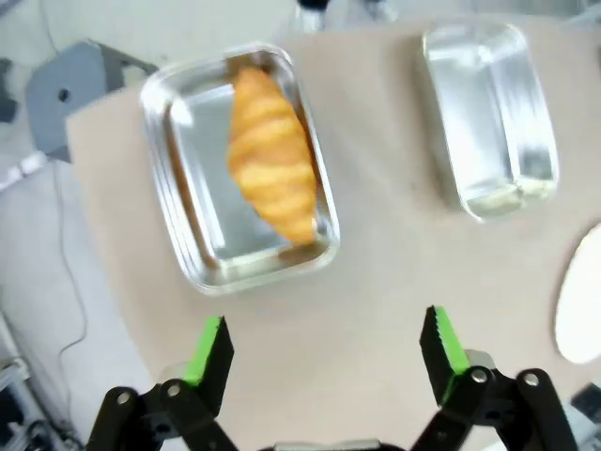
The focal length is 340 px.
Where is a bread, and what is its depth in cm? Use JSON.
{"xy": [271, 155], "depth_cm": 24.0}
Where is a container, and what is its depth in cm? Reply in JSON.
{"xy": [202, 179], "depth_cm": 30.2}
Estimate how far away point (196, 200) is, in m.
0.302
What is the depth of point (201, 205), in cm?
30.4
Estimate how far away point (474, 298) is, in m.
0.348
